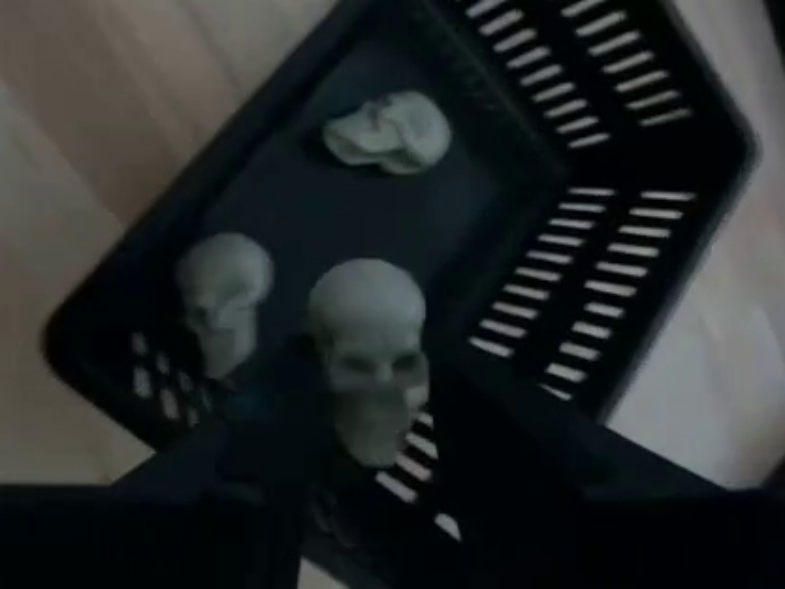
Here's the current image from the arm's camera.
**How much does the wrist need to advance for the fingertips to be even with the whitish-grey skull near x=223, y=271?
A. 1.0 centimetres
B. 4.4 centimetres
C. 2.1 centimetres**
B. 4.4 centimetres

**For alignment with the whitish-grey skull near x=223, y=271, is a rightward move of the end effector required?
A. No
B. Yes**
A. No

